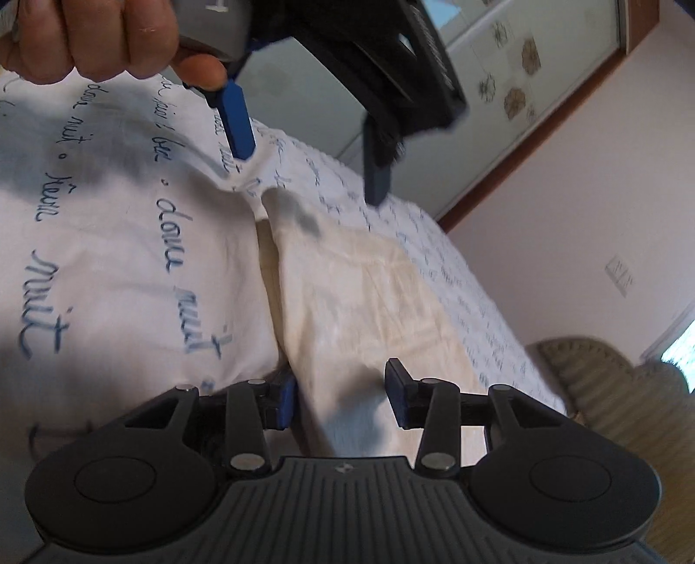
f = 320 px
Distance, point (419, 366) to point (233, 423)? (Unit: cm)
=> 14.0 centimeters
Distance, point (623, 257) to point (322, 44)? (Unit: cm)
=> 162.8 centimeters
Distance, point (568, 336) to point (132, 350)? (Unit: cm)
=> 158.0 centimeters
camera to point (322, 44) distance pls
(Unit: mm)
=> 101 millimeters
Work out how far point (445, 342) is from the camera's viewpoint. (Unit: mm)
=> 241 millimeters
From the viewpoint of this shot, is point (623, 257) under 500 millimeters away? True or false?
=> false
